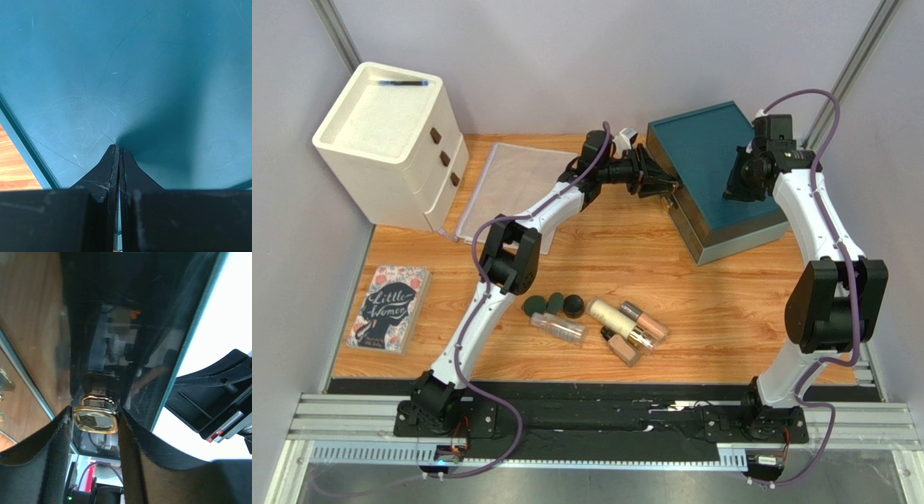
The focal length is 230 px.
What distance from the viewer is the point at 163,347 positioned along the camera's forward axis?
9.3cm

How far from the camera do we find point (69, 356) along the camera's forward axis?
101 mm

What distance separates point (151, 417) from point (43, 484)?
9.8 cm

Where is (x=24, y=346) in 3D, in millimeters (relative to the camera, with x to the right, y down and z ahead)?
(-45, -14, 97)

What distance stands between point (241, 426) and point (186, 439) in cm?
58.3

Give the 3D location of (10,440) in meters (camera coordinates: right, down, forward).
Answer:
(-0.144, 0.078, 0.264)

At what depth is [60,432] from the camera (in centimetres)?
9.7

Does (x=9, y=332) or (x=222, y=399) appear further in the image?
(x=222, y=399)

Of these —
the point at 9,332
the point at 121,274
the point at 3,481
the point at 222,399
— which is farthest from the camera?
the point at 222,399

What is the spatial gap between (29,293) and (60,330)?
19 mm

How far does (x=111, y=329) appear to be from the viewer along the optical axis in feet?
0.283

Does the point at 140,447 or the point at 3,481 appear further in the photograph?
the point at 140,447

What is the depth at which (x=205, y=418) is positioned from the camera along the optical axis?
0.271 metres

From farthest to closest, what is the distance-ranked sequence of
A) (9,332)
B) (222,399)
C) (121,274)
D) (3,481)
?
(222,399) > (9,332) > (121,274) > (3,481)

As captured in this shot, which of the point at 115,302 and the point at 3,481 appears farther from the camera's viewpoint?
the point at 115,302

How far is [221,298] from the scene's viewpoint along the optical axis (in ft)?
1.769

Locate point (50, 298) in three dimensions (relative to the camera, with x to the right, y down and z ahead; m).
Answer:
(-0.026, -0.027, 0.075)

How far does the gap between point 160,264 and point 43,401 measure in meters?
0.108

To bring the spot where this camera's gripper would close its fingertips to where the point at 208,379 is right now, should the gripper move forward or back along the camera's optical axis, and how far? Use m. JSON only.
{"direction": "forward", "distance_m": 0.114}

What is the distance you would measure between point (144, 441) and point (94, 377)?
0.135 ft

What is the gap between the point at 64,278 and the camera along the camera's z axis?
0.226ft

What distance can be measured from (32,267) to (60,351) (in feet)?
0.129

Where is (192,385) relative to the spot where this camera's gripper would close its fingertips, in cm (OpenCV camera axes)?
(9.2, -1.3, 11.0)

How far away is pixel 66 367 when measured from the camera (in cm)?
10.8

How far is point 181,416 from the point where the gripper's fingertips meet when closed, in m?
0.154

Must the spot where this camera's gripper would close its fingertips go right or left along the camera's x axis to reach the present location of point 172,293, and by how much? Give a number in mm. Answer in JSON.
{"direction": "right", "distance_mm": 35}

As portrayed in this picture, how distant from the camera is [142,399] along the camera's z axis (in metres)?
0.127
